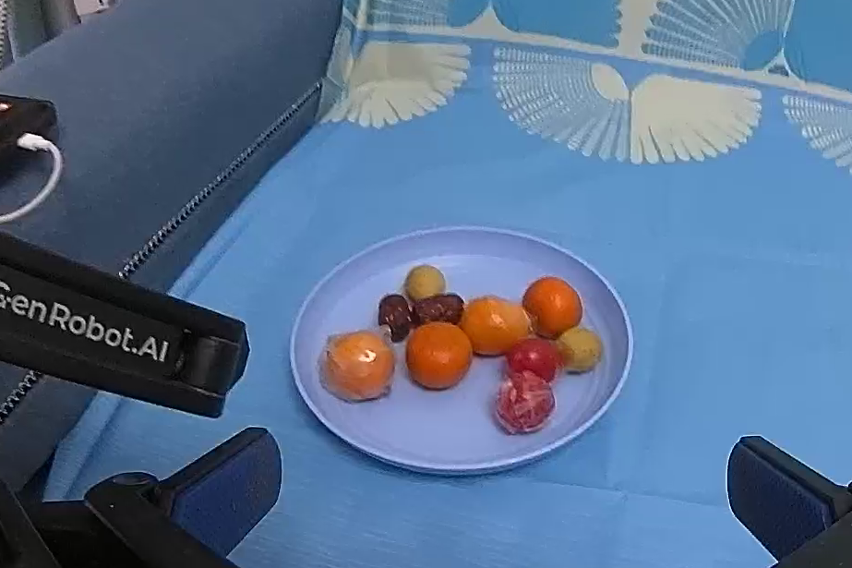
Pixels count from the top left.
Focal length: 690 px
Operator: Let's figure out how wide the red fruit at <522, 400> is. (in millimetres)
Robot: 31
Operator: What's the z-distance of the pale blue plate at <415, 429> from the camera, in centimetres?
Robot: 36.8
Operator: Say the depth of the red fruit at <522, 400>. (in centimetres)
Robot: 35.6
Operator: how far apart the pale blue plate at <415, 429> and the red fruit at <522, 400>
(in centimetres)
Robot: 6.2
